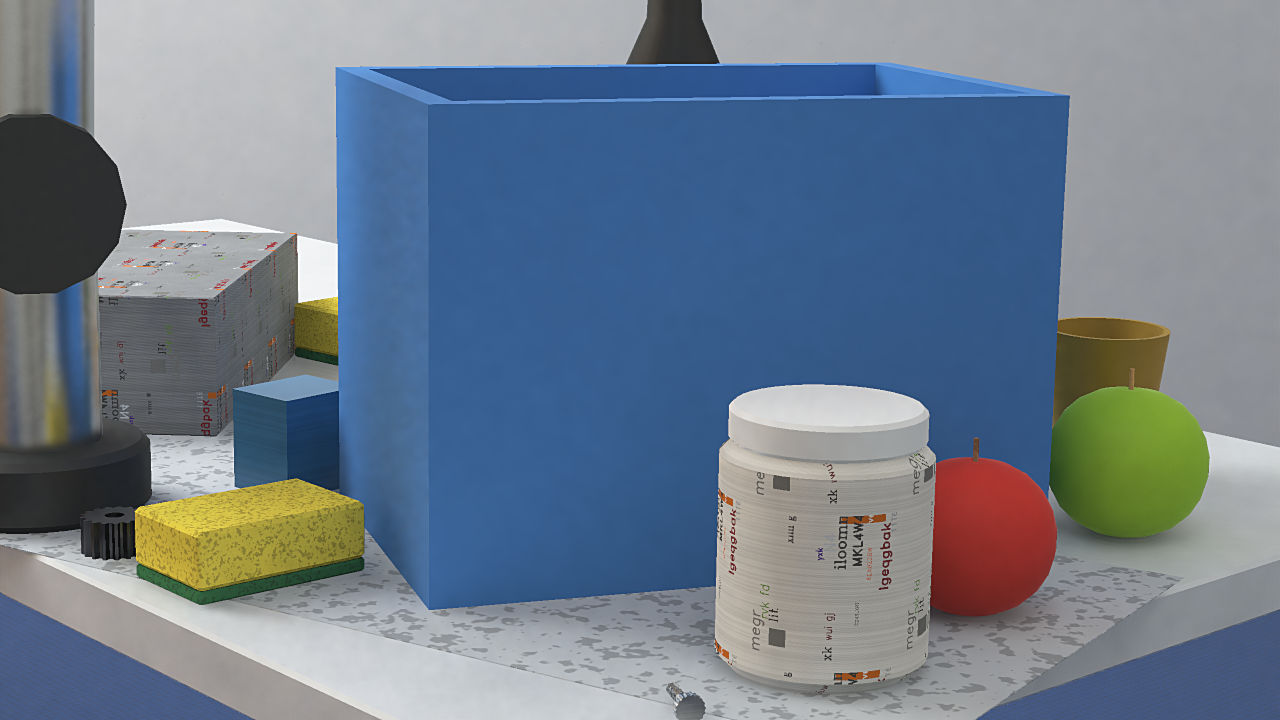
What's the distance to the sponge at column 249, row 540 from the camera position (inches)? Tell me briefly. Depth: 40.1in.
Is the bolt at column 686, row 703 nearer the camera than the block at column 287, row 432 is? yes
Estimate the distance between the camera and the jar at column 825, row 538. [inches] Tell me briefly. About 35.2in from the camera.
